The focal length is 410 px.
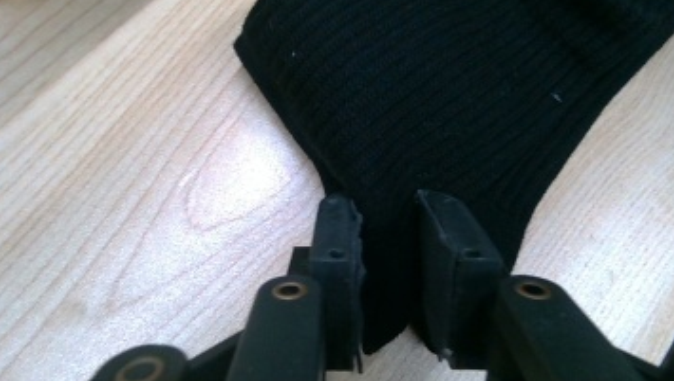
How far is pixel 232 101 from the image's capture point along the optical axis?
4.78 inches

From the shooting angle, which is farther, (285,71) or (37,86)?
(37,86)

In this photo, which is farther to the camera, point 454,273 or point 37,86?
point 37,86

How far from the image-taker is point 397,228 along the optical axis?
0.299ft

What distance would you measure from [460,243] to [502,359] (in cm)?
2.0

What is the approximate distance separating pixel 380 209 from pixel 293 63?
3.8 cm

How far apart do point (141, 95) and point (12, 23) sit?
4.2 centimetres

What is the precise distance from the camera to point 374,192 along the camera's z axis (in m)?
0.092

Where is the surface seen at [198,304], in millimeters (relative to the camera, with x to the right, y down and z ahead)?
(-36, 30, 108)

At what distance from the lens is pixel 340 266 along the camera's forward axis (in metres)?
0.070

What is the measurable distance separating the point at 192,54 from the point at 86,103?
3.3 cm

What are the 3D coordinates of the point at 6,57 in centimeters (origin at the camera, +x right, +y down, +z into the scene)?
(-9.3, -3.7, 11.8)

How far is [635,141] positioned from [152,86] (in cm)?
15.0

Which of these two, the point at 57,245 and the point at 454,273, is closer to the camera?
the point at 454,273

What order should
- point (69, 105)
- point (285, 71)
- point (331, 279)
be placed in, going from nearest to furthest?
point (331, 279) < point (285, 71) < point (69, 105)

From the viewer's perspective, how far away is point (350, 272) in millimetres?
71

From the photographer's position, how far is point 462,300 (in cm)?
7.2

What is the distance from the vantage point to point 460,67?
101mm

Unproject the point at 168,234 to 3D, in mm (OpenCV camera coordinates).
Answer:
(-45, 12, 111)

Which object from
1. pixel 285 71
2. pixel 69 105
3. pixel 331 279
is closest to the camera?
pixel 331 279

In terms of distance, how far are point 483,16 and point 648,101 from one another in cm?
7.2

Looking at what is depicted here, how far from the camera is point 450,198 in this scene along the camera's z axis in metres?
0.091

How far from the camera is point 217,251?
11.2 cm
